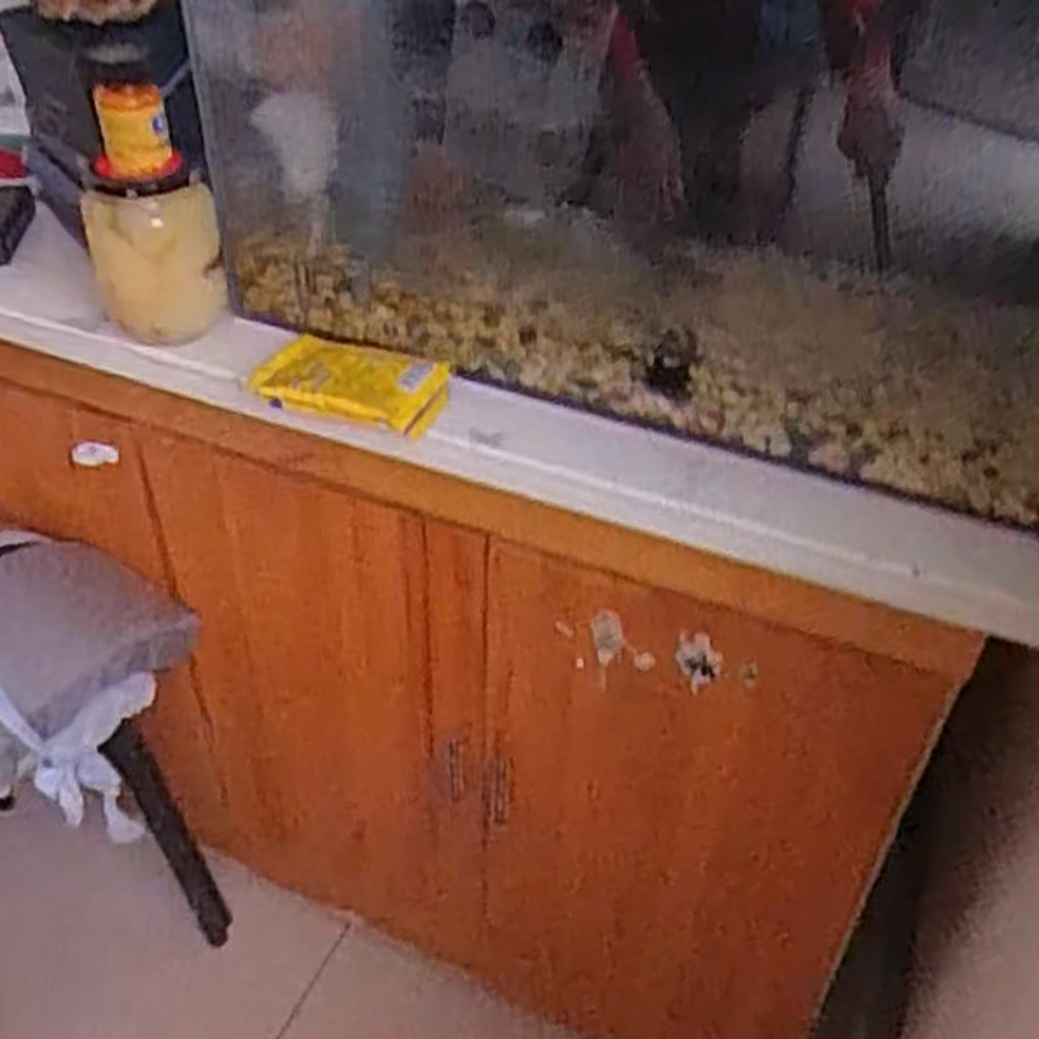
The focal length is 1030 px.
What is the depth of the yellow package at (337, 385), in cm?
70.3
